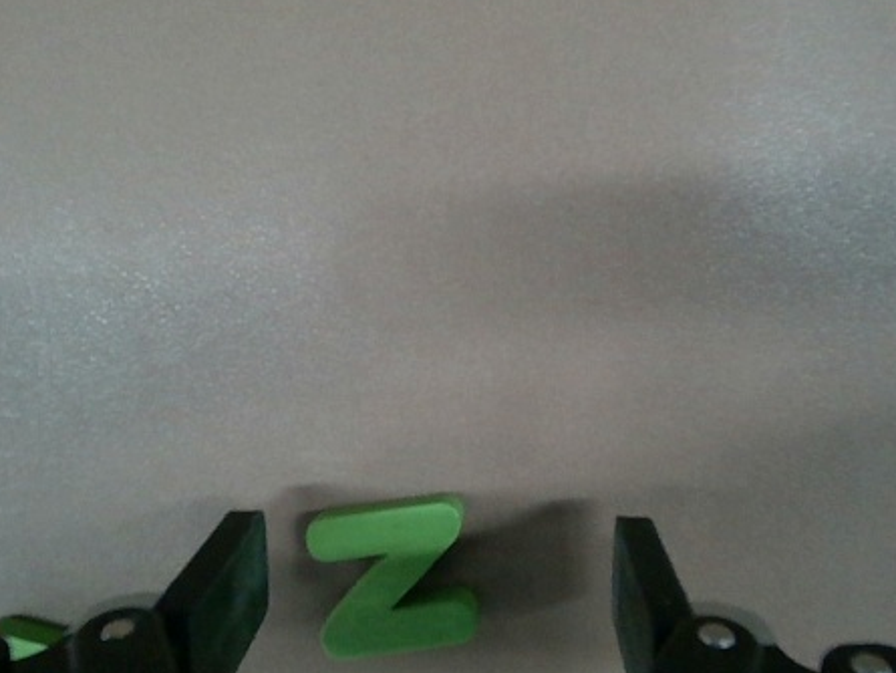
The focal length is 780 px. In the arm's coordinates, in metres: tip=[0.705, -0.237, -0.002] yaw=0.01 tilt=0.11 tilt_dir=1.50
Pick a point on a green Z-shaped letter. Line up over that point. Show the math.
Green Z-shaped letter: pixel (375, 621)
Where the gripper would land: (438, 568)
Gap right in the picture: about -0.013 m
Gap up in the picture: about -0.009 m
Picture right, in the arm's axes = (cos(yaw), sin(yaw)) = (cos(0.01), sin(0.01)) = (1.000, 0.010)
Picture up, in the arm's axes = (-sin(yaw), cos(yaw)) = (-0.010, 1.000)
Move = gap right * picture right + gap up * picture up = -0.013 * (1.000, 0.010) + (-0.009) * (-0.010, 1.000) = (-0.013, -0.009) m
Target = tip + move = (0.705, -0.237) + (-0.013, -0.009) = (0.692, -0.246) m
Length of the move = sqrt((-0.013)^2 + (-0.009)^2) = 0.016 m
Lined up before moving (within 0.02 m)? 0.016 < 0.02, so yes
